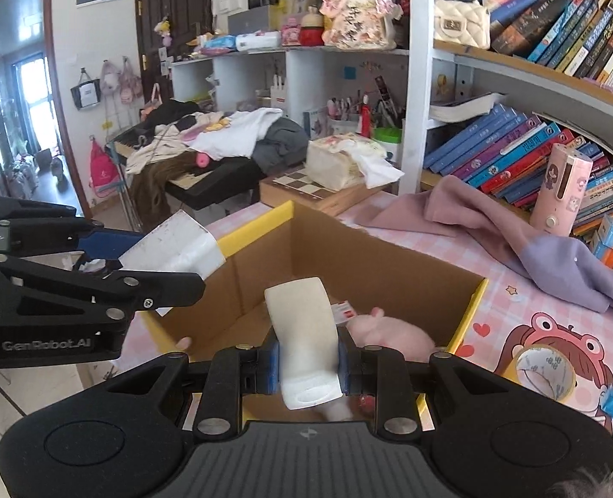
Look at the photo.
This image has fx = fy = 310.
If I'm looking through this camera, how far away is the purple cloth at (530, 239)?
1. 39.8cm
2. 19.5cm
1
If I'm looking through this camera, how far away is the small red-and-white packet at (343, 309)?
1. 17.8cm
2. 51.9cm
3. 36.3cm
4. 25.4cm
3
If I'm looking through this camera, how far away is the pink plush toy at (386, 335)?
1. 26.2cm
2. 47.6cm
1
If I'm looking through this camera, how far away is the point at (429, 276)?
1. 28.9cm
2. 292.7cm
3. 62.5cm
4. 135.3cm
1
